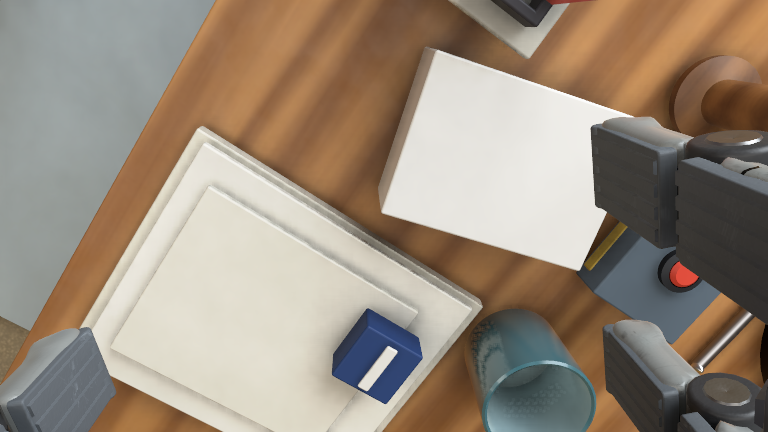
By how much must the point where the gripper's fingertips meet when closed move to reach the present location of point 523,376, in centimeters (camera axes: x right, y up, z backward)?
(13.9, -12.5, -38.2)

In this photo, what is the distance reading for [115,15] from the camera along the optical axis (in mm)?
1116

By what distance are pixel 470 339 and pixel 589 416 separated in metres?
0.115

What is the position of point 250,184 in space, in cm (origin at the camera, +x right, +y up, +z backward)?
(-10.4, 2.5, -43.8)

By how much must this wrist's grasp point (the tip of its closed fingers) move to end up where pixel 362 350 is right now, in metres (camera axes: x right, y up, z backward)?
(-0.008, -0.082, -0.301)

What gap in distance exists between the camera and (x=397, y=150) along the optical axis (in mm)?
414

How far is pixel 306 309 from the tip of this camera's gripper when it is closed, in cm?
33.2

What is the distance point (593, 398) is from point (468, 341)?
116mm

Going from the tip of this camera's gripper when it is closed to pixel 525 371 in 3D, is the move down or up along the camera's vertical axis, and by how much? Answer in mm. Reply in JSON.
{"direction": "down", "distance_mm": 120}

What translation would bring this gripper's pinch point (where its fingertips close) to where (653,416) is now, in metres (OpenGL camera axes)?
(0.069, -0.020, 0.018)

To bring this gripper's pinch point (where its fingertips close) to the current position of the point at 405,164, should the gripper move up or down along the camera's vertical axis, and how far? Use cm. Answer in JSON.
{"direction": "up", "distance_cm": 6.1}

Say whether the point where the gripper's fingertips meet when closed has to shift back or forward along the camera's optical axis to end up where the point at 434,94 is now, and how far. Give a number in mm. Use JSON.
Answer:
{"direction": "forward", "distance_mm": 236}

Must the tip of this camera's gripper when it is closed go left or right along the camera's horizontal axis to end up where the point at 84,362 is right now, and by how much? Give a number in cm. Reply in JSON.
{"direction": "left", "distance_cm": 6.4}

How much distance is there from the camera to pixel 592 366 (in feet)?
1.753

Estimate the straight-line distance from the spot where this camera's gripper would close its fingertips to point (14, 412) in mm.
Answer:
75

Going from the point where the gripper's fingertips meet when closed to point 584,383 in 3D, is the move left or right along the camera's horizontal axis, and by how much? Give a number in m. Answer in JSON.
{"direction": "right", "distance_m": 0.165}

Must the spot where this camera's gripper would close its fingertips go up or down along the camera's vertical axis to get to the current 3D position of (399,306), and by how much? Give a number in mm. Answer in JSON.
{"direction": "down", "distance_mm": 51}

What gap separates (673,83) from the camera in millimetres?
451

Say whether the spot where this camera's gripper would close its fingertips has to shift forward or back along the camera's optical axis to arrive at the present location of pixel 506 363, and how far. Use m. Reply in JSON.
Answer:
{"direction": "forward", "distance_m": 0.290}

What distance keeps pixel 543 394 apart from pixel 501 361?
95mm
